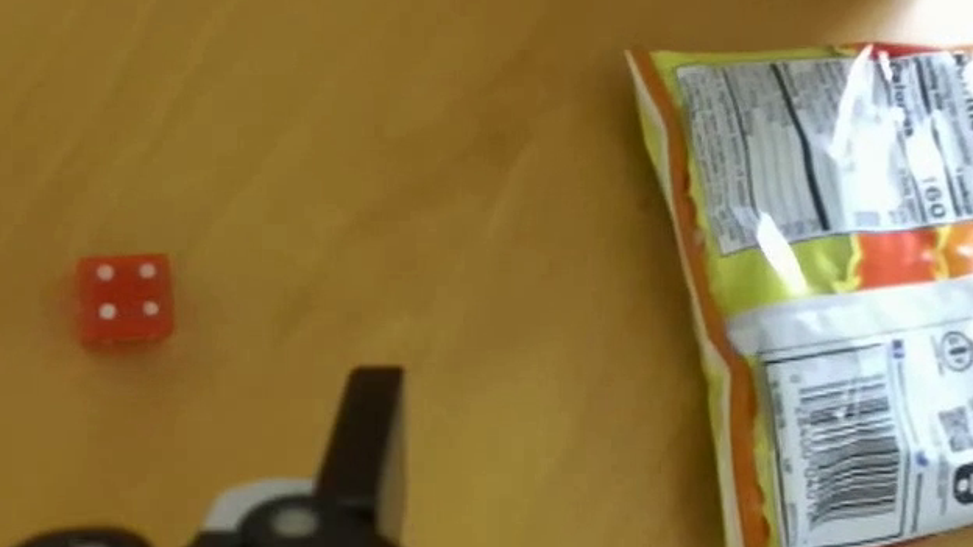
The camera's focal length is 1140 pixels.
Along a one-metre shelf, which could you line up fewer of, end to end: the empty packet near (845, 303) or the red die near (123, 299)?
the empty packet
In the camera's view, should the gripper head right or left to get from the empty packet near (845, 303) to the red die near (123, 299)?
left
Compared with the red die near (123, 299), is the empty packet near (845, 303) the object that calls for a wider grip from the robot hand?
yes
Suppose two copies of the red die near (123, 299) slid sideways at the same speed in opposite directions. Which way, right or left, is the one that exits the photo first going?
left
